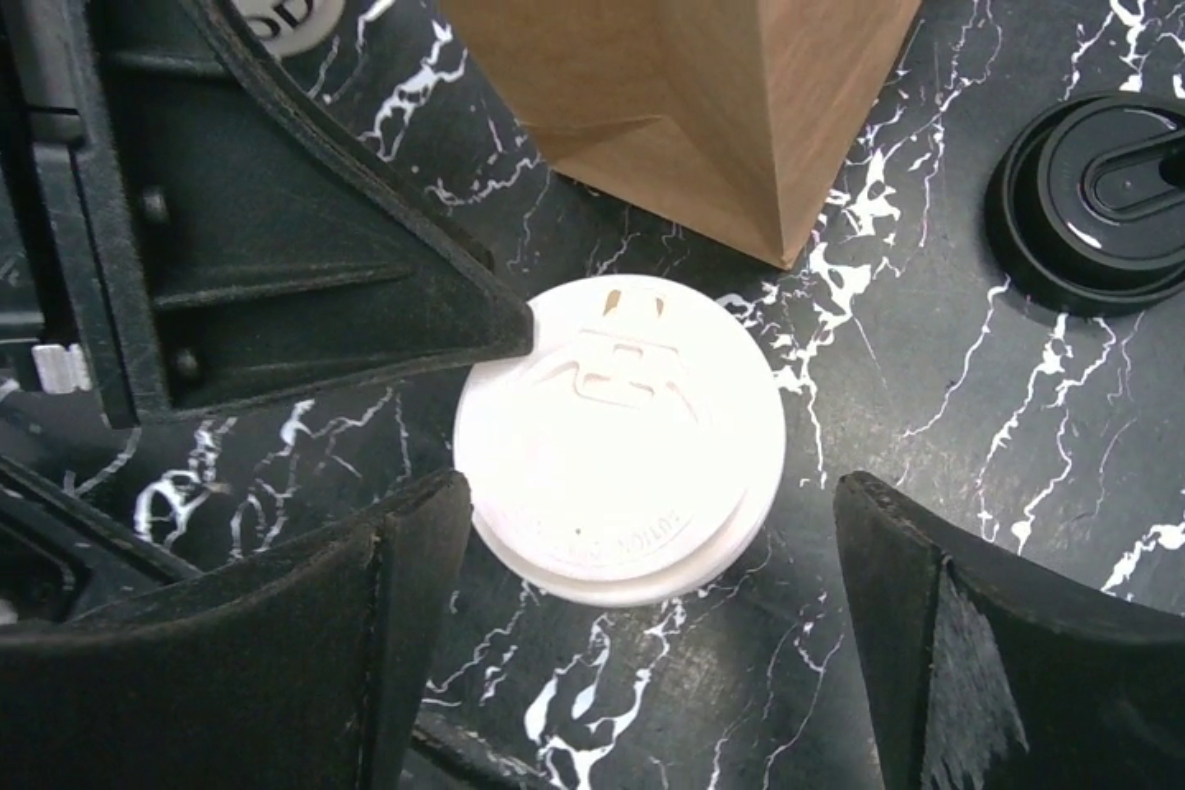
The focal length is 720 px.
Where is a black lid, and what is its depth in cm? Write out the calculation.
Position in the image: (1111, 190)
Endpoints: (1111, 94), (1111, 313)
Apparent size = 313 − 94 = 219 px
Real size ≈ 8.4 cm
Depth = focal length × real size / apparent size = 720 × 8.4 / 219 = 27.6 cm
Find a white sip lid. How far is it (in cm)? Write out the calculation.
Position in the image: (622, 427)
Endpoints: (513, 570), (730, 316)
Apparent size = √((730 − 513)² + (570 − 316)²) = 334 px
Real size ≈ 8.8 cm
Depth = focal length × real size / apparent size = 720 × 8.8 / 334 = 19.0 cm
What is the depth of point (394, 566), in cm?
10.9
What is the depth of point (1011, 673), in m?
0.07
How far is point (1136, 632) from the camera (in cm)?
6.5
